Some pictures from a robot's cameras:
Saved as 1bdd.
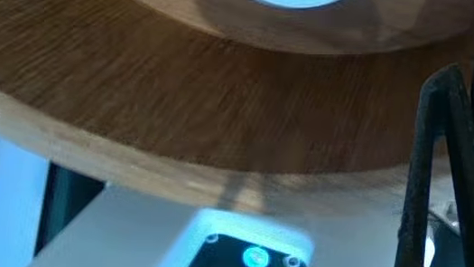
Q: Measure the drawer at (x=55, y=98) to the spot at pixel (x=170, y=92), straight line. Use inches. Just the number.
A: 1.9
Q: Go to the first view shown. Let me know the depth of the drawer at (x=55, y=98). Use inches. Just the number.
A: 10.1
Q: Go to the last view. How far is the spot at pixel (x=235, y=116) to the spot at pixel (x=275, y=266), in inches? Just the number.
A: 6.5
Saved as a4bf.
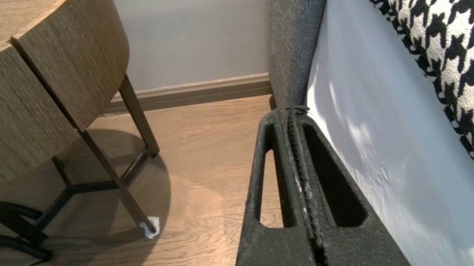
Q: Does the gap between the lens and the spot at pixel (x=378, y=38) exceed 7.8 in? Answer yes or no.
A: yes
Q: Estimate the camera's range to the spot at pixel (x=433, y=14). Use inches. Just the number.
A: 9.4
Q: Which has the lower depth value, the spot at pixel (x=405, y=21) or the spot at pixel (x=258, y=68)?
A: spot at pixel (x=405, y=21)
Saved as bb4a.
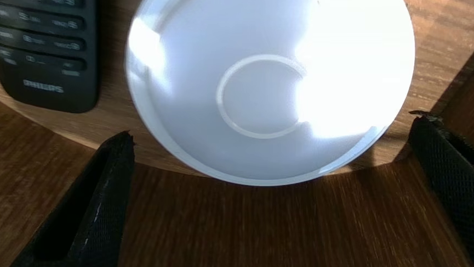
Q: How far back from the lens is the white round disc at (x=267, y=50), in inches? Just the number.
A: 3.6
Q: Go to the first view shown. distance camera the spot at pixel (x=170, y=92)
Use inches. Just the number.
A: 10.9
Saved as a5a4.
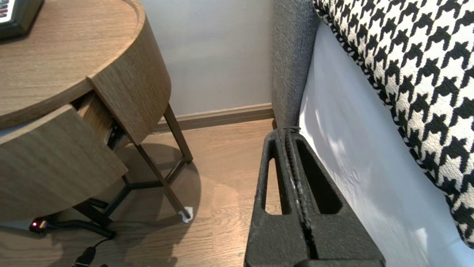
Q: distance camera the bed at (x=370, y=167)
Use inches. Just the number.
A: 13.3
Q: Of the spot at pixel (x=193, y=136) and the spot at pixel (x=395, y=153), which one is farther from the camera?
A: spot at pixel (x=193, y=136)
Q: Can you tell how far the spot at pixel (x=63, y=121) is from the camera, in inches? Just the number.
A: 12.5
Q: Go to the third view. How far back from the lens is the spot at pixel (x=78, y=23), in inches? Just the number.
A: 5.1
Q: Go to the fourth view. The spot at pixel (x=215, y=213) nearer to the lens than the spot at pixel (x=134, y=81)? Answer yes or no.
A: no
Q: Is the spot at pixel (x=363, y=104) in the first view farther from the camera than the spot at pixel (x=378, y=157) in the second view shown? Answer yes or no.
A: no
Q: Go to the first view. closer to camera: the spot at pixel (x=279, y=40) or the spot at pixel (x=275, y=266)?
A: spot at pixel (x=279, y=40)
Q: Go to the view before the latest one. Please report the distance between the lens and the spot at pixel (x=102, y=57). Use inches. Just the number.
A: 6.2
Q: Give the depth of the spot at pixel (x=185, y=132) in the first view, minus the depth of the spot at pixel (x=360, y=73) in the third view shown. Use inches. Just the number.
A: 6.2
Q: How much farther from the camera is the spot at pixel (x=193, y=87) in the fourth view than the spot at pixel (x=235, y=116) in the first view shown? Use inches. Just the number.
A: 24.5
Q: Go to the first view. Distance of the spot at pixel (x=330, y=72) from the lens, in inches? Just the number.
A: 11.5
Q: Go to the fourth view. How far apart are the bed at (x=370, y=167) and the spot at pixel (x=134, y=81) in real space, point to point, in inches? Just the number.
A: 15.2
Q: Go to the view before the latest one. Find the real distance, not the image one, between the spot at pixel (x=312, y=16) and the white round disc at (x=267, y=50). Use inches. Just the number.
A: 0.5
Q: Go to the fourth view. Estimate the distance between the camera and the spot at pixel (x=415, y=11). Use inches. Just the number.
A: 9.0
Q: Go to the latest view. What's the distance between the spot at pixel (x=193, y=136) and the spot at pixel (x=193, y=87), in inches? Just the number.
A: 9.5
